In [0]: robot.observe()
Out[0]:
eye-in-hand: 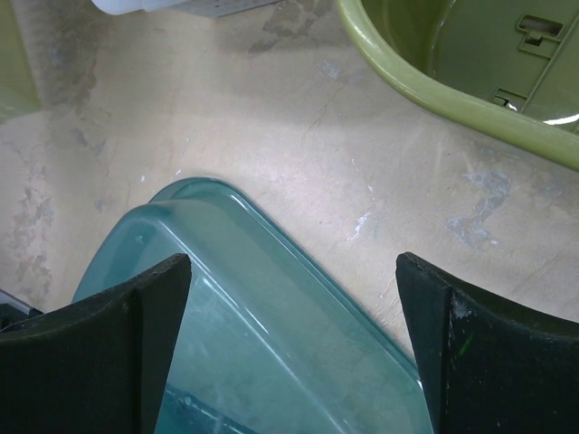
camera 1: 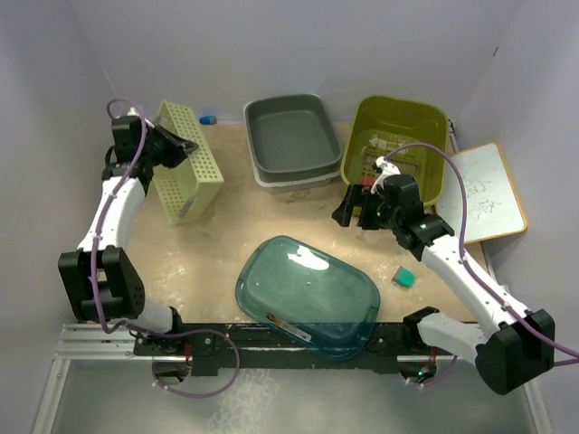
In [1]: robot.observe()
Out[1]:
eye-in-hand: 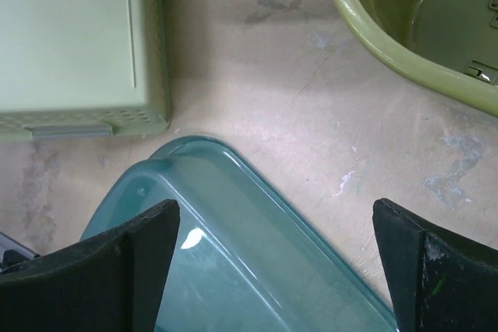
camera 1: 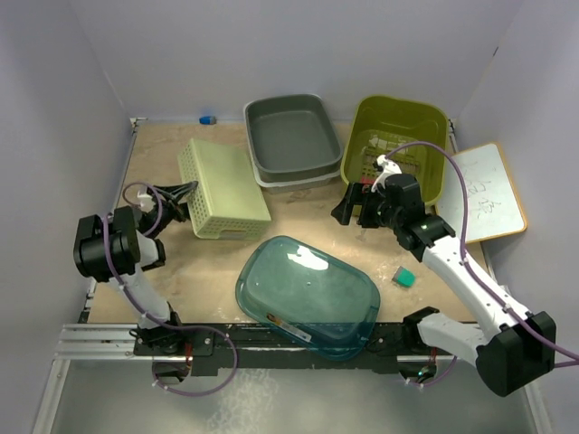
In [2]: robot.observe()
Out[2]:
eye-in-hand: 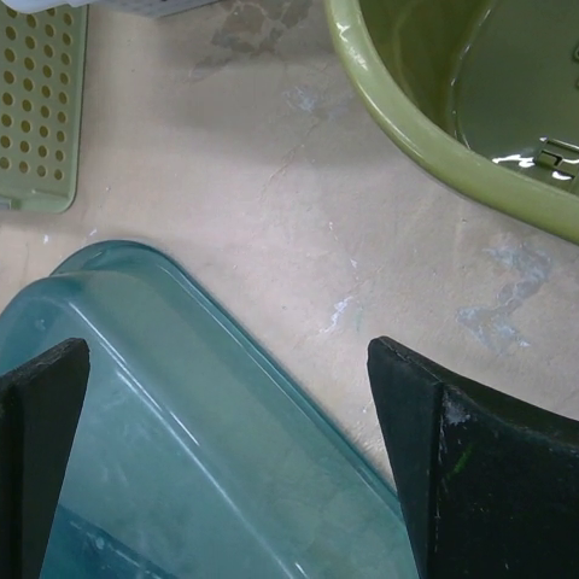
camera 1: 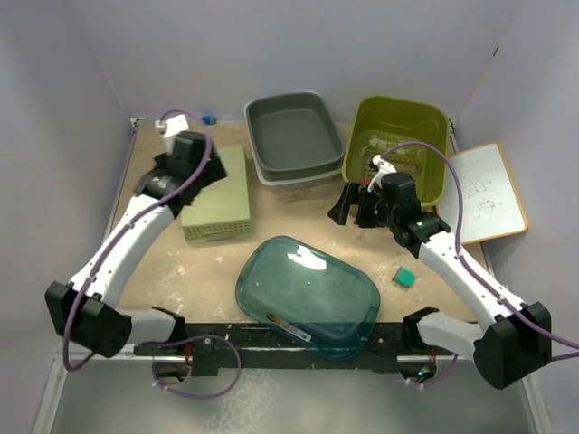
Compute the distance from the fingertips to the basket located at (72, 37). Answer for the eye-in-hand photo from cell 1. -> 321 mm away.
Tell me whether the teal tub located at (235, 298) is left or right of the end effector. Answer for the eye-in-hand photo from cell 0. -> That's left.
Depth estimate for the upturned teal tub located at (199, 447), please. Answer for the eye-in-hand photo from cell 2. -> 254 mm, roughly.
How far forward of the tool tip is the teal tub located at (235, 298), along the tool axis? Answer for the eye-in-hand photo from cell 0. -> Around 38 mm forward.
